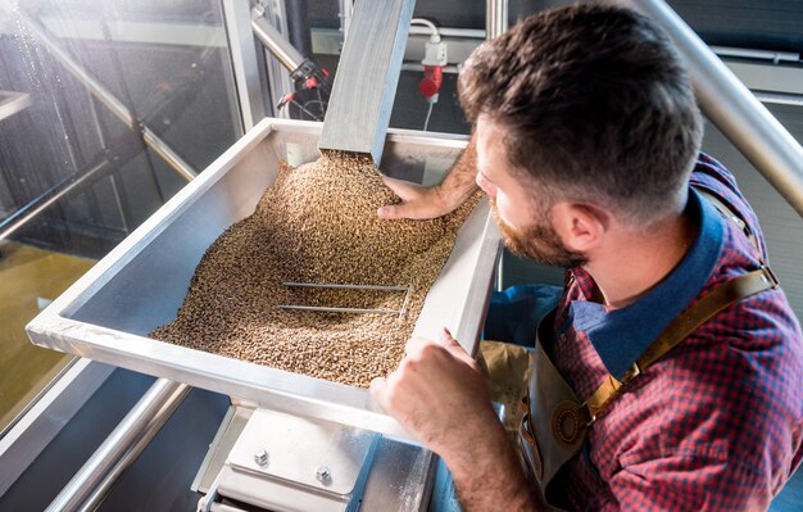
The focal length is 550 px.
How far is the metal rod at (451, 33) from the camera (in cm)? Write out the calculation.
Edge pixels: (409, 31), (485, 35)
Actual size ≈ 25.9 cm
Apparent size = sqrt((485 - 409)^2 + (35 - 31)^2) = 76 px
Distance = focal length * actual size / apparent size = 550 * 25.9 / 76 = 187.4 cm
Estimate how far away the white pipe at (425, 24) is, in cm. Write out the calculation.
Edge pixels: (413, 18), (439, 42)
Actual size ≈ 11.8 cm
Apparent size = sqrt((439 - 413)^2 + (42 - 18)^2) = 35 px
Distance = focal length * actual size / apparent size = 550 * 11.8 / 35 = 185.4 cm
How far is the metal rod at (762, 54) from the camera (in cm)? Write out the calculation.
Edge pixels: (713, 51), (802, 59)
Actual size ≈ 27.4 cm
Apparent size = sqrt((802 - 713)^2 + (59 - 51)^2) = 89 px
Distance = focal length * actual size / apparent size = 550 * 27.4 / 89 = 169.3 cm
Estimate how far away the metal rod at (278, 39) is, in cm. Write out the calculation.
Edge pixels: (251, 10), (298, 68)
Actual size ≈ 19.2 cm
Apparent size = sqrt((298 - 251)^2 + (68 - 10)^2) = 75 px
Distance = focal length * actual size / apparent size = 550 * 19.2 / 75 = 140.8 cm
